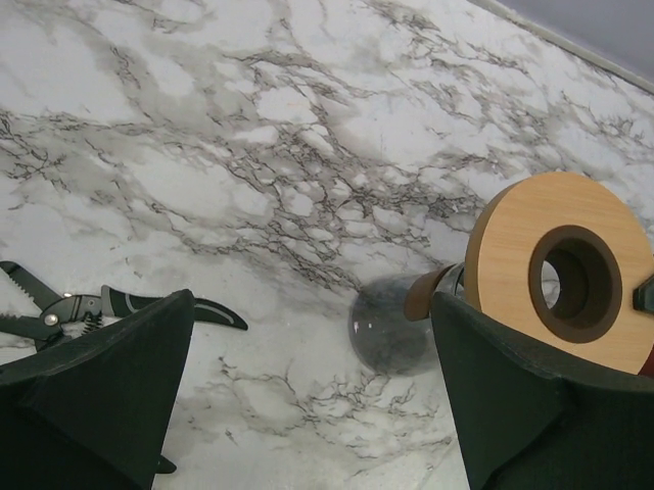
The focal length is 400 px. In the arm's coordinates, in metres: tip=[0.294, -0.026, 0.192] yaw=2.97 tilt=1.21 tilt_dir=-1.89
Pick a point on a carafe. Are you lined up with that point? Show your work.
Carafe: at (394, 329)
Spot straight below the gripper: (235, 339)
Gap right in the image: about 0.141 m
Gap up in the image: about 0.013 m
Image right, in the arm's axes = (cos(yaw), sin(yaw)) = (cos(2.97), sin(2.97)) = (-0.985, 0.171)
Image up, in the arm's axes = (-sin(yaw), cos(yaw)) = (-0.171, -0.985)
Move = gap right * image right + gap up * image up = 0.141 * (-0.985, 0.171) + 0.013 * (-0.171, -0.985) = (-0.141, 0.011) m
New position = tip + move = (0.294, -0.026) + (-0.141, 0.011) = (0.153, -0.015) m
Distance to move = sqrt((-0.141)^2 + 0.011^2) = 0.141 m
Lined up (within 0.02 m)? 0.141 >= 0.02, so no
